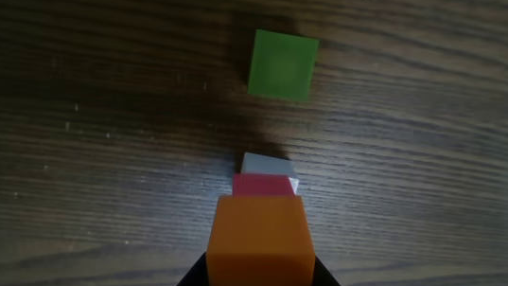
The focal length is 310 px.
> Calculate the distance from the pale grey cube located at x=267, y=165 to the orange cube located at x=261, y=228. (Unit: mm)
roughly 78mm
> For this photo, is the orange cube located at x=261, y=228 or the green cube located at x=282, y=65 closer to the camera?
the orange cube
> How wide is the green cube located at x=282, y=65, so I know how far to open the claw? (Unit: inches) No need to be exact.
roughly 1in
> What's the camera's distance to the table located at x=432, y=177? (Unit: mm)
roughly 178mm
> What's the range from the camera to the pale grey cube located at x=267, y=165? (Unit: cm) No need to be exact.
roughly 16cm
